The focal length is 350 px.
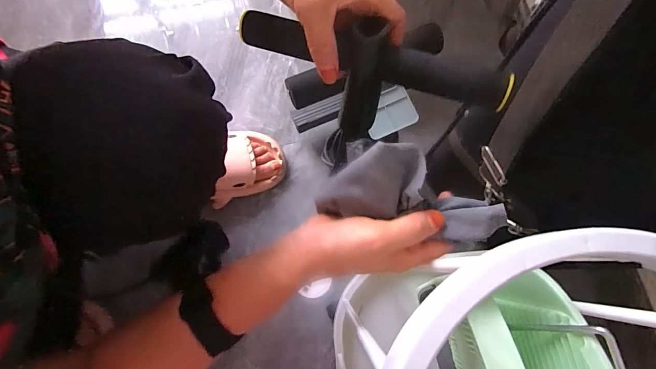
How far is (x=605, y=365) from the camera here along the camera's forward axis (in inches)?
10.76

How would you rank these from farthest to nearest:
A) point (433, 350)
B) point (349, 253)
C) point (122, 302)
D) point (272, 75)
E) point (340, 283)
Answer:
point (272, 75) > point (340, 283) > point (122, 302) > point (349, 253) > point (433, 350)

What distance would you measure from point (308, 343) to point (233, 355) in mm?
125

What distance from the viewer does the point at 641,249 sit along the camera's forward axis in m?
0.169

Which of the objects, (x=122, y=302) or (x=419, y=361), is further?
(x=122, y=302)

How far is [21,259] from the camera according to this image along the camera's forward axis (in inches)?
9.11

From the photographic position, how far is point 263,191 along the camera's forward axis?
627mm

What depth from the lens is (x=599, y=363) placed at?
276 millimetres

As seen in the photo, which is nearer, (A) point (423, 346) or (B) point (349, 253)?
(A) point (423, 346)

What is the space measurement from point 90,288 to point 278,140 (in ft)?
1.338

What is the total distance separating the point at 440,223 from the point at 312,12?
0.188 meters

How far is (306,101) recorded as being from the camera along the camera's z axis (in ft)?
1.669

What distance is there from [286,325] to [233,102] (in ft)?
1.369

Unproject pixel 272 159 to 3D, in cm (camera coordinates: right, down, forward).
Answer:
(-9.9, -4.5, 62.1)

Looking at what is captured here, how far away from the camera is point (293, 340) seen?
57.9 centimetres

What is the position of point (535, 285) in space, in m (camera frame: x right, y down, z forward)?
(0.204, 0.099, 0.335)

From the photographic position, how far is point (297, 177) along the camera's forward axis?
0.652 meters

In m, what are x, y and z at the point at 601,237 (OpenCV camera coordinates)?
(0.137, 0.027, 0.170)

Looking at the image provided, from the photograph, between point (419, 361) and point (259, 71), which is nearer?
point (419, 361)

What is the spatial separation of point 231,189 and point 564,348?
1.647 feet

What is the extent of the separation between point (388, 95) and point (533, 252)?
1.293 feet

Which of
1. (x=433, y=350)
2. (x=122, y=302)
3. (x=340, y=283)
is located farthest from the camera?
(x=340, y=283)

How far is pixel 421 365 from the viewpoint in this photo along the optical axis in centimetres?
15.7
